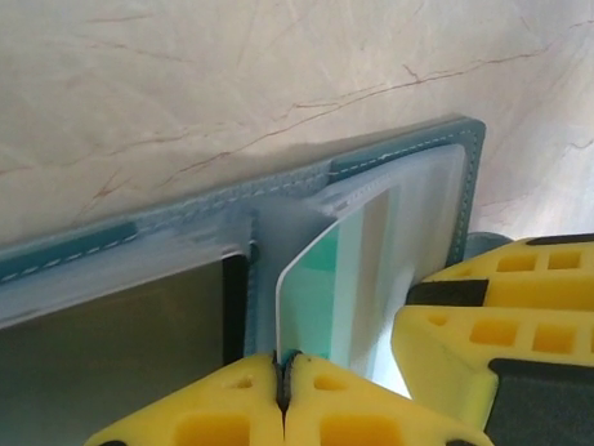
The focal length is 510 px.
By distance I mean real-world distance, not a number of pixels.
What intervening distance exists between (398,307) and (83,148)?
0.329 feet

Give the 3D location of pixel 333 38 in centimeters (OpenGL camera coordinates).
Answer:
(0.7, 3.6, -9.6)

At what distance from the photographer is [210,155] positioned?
0.293 ft

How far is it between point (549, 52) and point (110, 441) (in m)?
0.157

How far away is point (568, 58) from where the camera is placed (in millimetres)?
164

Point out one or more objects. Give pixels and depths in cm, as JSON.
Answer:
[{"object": "teal card", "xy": [315, 297], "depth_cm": 11.1}]

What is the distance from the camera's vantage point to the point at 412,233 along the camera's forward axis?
0.446ft

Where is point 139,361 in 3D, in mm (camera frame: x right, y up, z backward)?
(-29, -25, -93)

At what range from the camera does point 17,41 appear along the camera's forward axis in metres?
0.062

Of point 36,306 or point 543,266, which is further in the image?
point 543,266

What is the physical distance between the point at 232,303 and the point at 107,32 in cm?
5.6

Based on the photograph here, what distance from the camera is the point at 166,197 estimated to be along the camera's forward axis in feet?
0.286

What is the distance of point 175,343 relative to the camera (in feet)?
0.318

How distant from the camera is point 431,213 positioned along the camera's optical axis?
5.48 inches

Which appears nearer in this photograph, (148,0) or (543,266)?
(148,0)

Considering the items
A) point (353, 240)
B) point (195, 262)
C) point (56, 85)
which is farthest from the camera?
point (353, 240)

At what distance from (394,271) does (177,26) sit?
87mm

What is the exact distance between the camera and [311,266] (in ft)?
0.345
